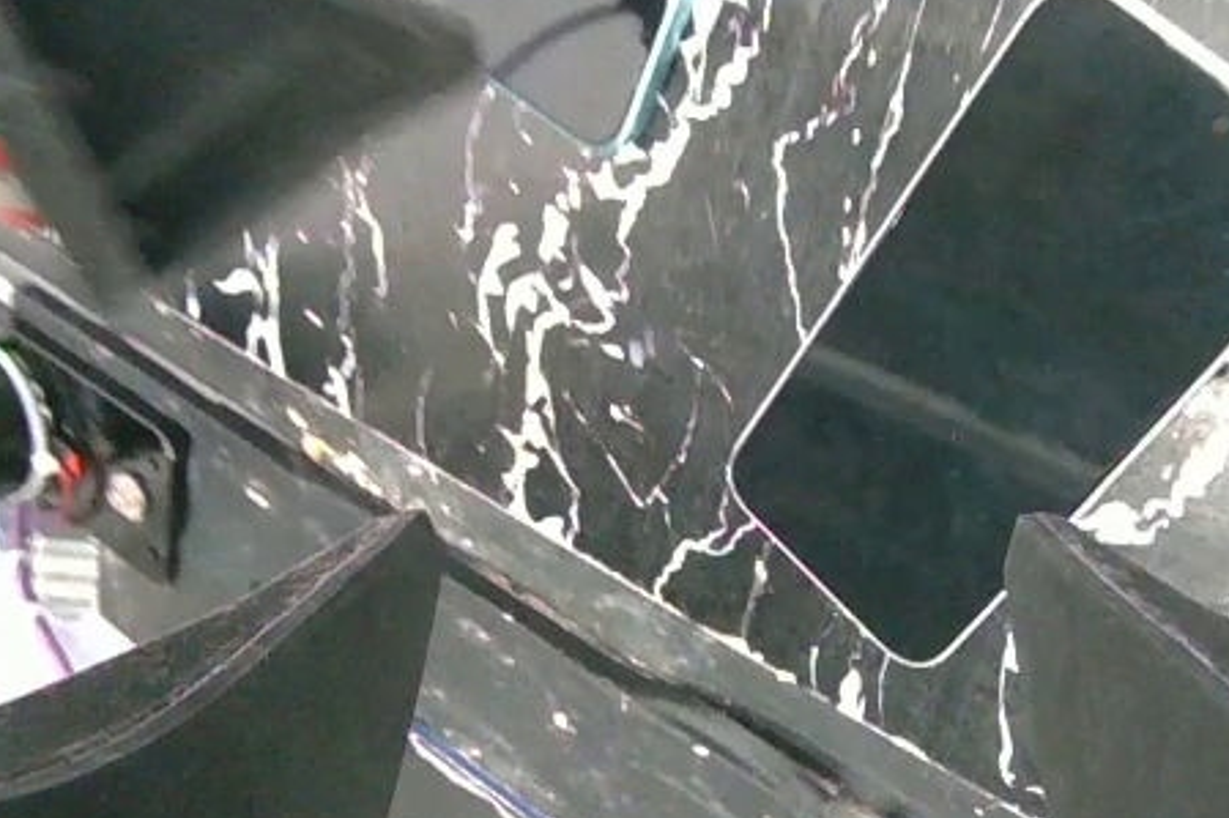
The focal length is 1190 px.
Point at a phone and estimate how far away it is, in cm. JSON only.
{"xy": [1112, 217], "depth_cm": 22.8}
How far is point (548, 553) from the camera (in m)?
0.35
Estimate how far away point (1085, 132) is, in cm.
22.7
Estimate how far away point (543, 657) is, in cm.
36.6
